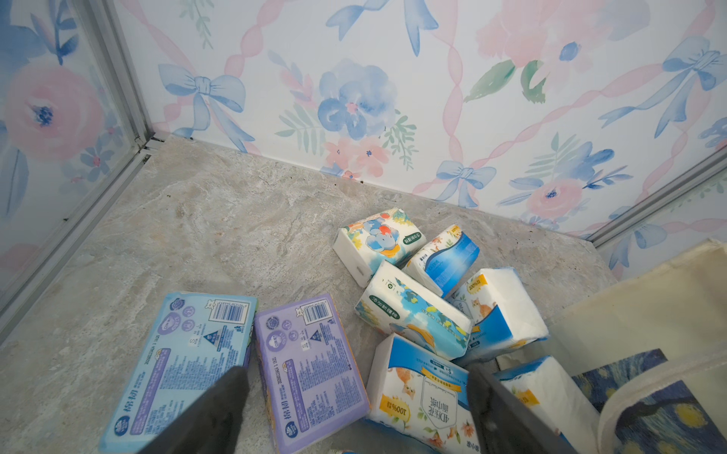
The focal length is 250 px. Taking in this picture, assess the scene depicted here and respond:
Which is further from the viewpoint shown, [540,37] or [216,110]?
[216,110]

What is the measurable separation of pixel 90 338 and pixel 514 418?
0.410 meters

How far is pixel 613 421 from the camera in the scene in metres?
0.236

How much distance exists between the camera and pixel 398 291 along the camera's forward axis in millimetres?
331

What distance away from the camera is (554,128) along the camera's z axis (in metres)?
0.528

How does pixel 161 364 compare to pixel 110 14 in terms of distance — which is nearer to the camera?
pixel 161 364

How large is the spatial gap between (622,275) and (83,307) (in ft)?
3.680

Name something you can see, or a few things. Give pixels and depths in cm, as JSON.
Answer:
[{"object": "lavender pack", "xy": [309, 370], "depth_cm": 27.8}, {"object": "pale blue pack", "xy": [185, 361], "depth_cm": 24.8}]

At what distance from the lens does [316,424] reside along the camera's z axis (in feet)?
0.830

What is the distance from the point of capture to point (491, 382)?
81mm

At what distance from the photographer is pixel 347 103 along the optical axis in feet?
1.599

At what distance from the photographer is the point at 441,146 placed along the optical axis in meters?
0.555

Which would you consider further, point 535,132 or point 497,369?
point 535,132

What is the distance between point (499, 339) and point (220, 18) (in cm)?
58.7

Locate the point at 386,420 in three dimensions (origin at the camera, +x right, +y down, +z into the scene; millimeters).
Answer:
(29, 186, 266)

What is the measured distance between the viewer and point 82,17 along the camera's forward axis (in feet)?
1.192

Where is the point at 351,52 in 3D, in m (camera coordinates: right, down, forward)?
(-0.012, -0.283, 0.428)

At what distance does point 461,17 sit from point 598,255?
2.267 ft
